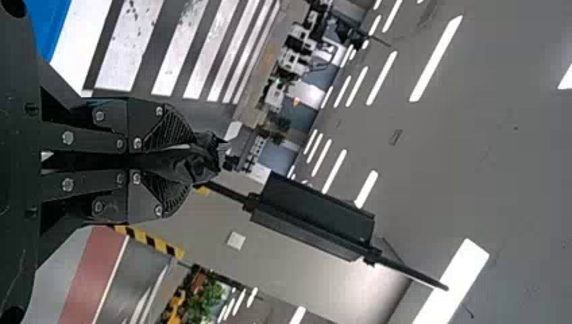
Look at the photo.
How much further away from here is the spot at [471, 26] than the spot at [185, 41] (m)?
0.85 metres.

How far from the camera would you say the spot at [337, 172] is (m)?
6.25 metres.

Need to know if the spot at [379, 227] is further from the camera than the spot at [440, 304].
Yes.

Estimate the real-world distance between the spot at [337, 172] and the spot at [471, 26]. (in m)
3.56 metres.

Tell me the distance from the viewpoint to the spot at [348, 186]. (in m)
5.13 metres.

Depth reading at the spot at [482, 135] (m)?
2.42 metres.

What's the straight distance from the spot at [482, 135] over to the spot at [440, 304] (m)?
1.39 metres.

